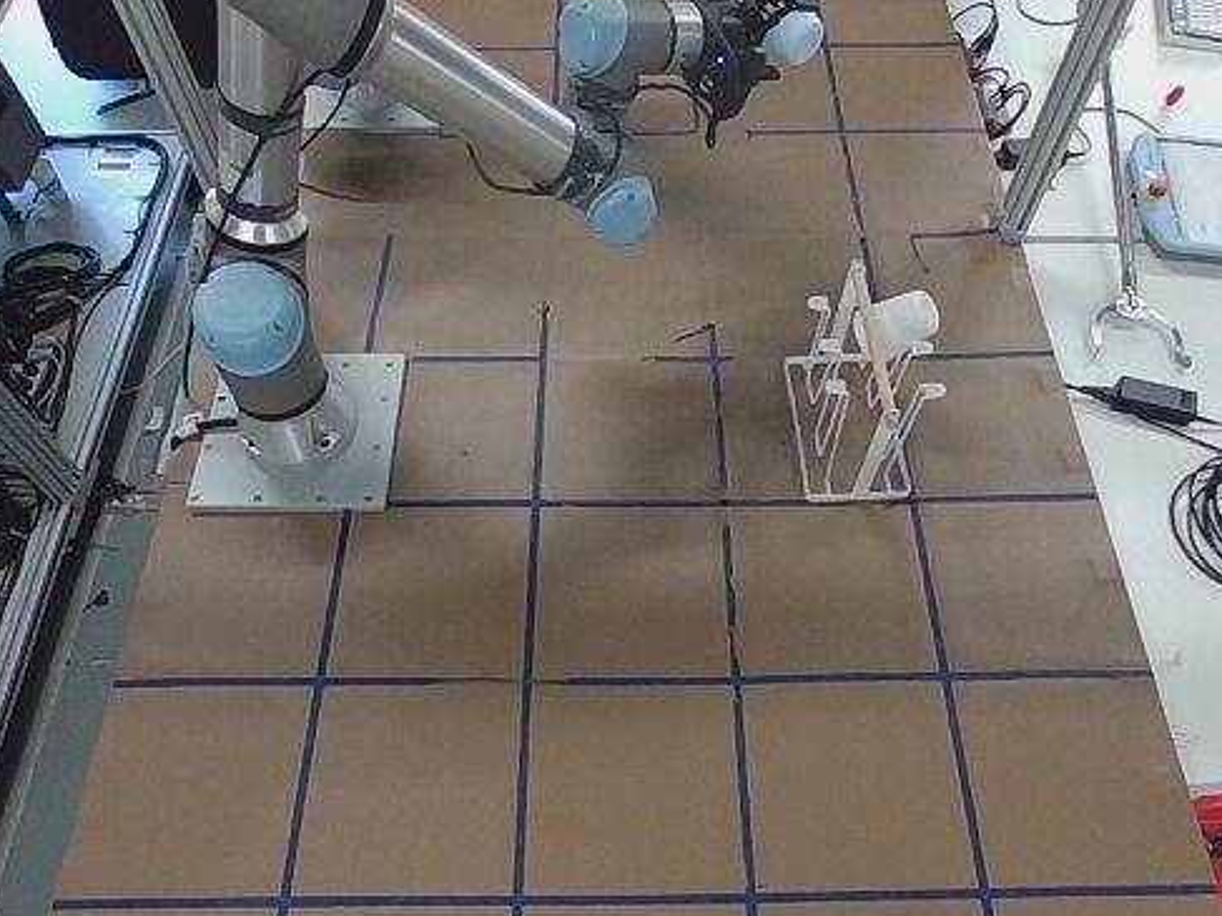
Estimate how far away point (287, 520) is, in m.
1.168
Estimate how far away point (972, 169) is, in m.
1.487
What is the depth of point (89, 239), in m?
2.340
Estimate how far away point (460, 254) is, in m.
1.398
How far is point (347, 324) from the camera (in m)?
1.329
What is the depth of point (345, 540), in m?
1.157
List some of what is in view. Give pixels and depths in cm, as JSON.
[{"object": "white keyboard", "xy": [1193, 11], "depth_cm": 176.2}, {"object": "aluminium frame post", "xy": [1112, 11], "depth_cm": 109.9}, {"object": "metal reacher grabber tool", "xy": [1130, 304], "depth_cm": 141.7}, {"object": "blue teach pendant", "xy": [1195, 199], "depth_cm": 152.1}, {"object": "black power adapter", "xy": [1175, 405], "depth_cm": 132.1}]
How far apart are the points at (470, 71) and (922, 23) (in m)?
1.205
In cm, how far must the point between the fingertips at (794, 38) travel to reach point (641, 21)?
26.1
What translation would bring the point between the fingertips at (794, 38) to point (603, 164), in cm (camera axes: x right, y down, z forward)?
-23.1, 22.9, -18.0
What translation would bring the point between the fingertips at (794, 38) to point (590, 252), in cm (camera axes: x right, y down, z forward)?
-26.0, 18.1, 25.7
